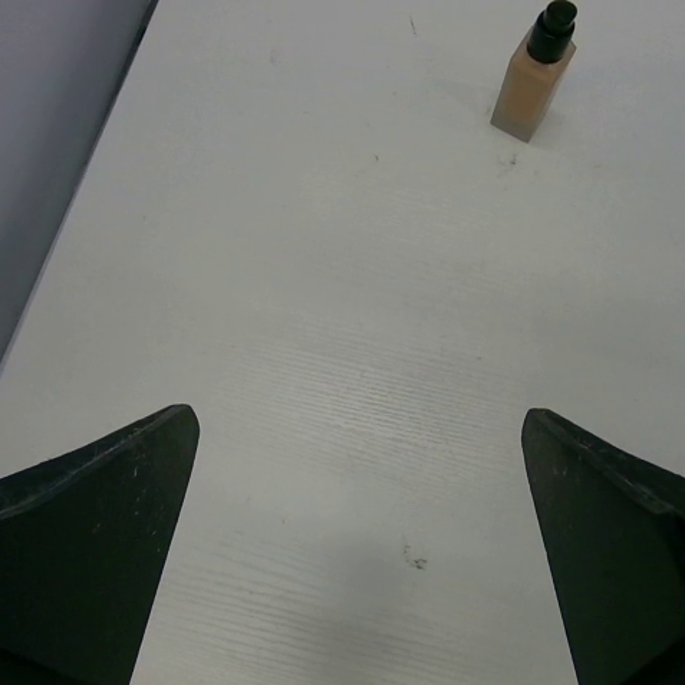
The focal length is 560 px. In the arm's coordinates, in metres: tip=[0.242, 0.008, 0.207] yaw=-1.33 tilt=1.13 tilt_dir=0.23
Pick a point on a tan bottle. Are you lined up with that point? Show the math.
Tan bottle: at (537, 65)
Where the gripper would land if it went straight down: (364, 464)
Offset right in the image ~ 0.100 m
Offset up in the image ~ 0.229 m
Image right, in the arm's axes = (cos(yaw), sin(yaw)) = (cos(-1.33), sin(-1.33)) = (0.238, -0.971)
Image up, in the arm's axes = (-sin(yaw), cos(yaw)) = (0.971, 0.238)
Move = offset right * image right + offset up * image up = 0.100 * (0.238, -0.971) + 0.229 * (0.971, 0.238) = (0.246, -0.043) m
Target = tip + move = (0.242, 0.008) + (0.246, -0.043) = (0.488, -0.035) m
Distance to move = sqrt(0.246**2 + (-0.043)**2) = 0.250 m
Lined up (within 0.02 m)? 0.250 >= 0.02, so no
